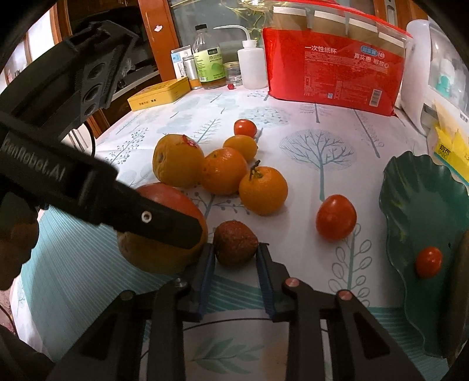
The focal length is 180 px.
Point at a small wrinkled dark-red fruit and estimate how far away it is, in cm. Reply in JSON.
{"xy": [234, 243], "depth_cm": 10.9}
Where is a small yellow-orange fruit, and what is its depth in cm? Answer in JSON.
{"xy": [240, 146], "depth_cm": 17.7}
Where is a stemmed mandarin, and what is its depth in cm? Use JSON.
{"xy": [263, 190], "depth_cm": 13.1}
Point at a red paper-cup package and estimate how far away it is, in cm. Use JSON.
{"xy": [336, 70], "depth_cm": 20.7}
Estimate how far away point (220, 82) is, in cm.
40.5
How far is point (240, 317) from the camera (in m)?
0.103
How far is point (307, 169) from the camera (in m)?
0.177
